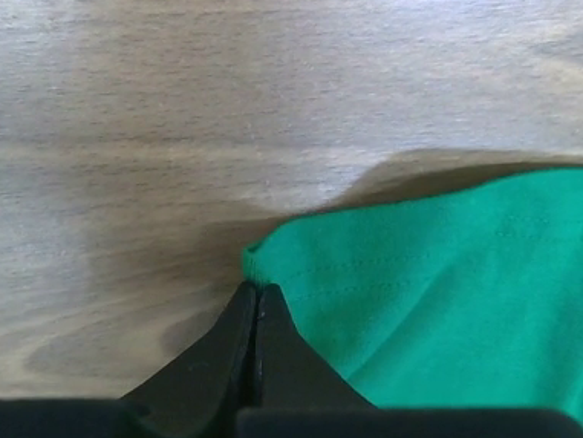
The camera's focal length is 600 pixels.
Input: Would the point at (x=147, y=26) be farther from the viewpoint than the point at (x=40, y=339)? (Y/N)
Output: N
Input: The point at (x=366, y=193) vs the point at (x=123, y=109), which is nearer the lens?
Output: the point at (x=123, y=109)
Input: At what distance from the camera does the point at (x=176, y=270) appear?
Output: approx. 15.8 centimetres
Input: Calculate the distance from the point at (x=312, y=228) to the point at (x=371, y=32).
Output: approx. 5.2 centimetres
Input: The point at (x=123, y=109) and the point at (x=176, y=270): distance?
Output: approx. 4.4 centimetres
Input: Give the 3D distance separating the point at (x=366, y=193) and the point at (x=147, y=26).
Output: approx. 7.0 centimetres
Input: Work out how far the point at (x=371, y=32) is from the camera's viewpoint.
Output: approx. 14.6 centimetres
Input: the depth at the point at (x=312, y=228)?
Output: approx. 16.1 centimetres
